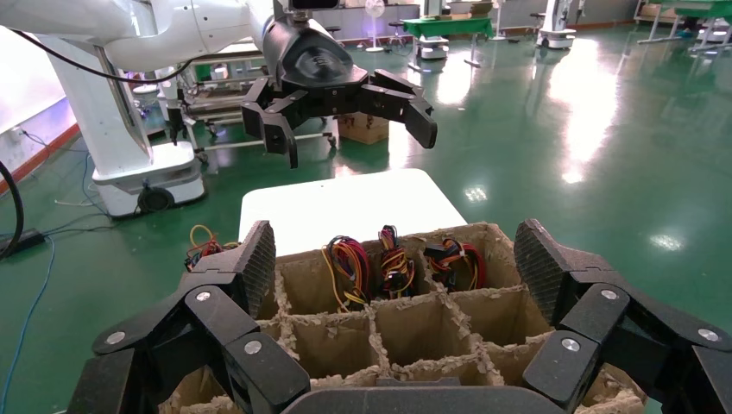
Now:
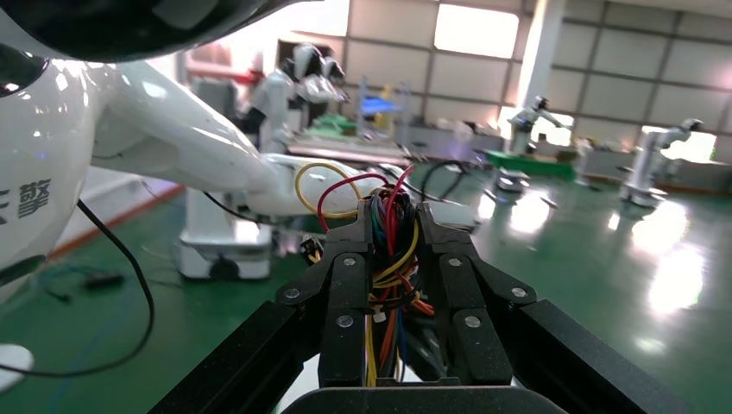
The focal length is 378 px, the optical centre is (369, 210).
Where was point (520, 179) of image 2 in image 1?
[440, 45]
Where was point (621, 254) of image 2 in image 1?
[542, 101]
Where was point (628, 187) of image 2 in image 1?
[543, 32]
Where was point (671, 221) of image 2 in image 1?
[584, 57]
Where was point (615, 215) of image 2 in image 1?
[534, 63]
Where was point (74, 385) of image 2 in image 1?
[31, 346]
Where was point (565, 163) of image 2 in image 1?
[482, 17]
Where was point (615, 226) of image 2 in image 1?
[535, 74]
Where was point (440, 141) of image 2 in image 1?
[353, 21]
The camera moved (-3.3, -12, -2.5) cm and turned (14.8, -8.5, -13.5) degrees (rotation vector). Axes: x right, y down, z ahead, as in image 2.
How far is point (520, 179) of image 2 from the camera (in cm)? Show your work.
Same point in image 1: (440, 45)
Lens distortion: small
Corrected for the turn = (440, 45) rotated by (-14.8, 8.5, 13.5) degrees = (518, 173)
Disparity in y = 173 - 179 = -6 px, too small to triangulate
Estimated depth: about 640.4 cm
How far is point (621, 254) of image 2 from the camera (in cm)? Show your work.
Same point in image 1: (542, 101)
Lens distortion: small
Corrected for the turn = (542, 101) rotated by (-14.8, 8.5, 13.5) degrees = (620, 248)
Disparity in y = 248 - 254 = -6 px, too small to triangulate
Estimated depth: about 409.0 cm
